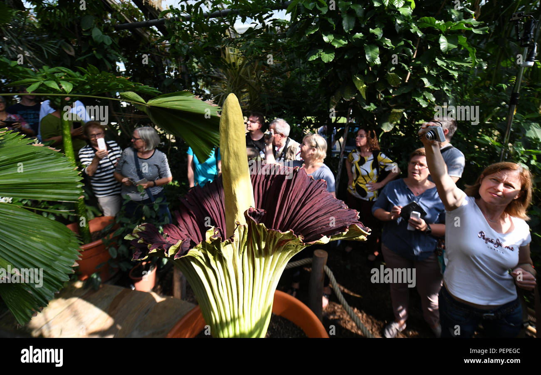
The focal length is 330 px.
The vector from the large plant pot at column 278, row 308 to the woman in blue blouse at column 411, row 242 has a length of 4.3 ft.
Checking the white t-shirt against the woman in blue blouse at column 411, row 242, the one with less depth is the white t-shirt.
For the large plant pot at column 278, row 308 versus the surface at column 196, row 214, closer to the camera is the surface at column 196, row 214.
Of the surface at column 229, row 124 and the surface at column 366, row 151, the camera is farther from the surface at column 366, row 151.
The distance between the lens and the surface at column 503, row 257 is 5.8 ft.
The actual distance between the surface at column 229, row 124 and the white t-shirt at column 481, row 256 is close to 5.3 ft.
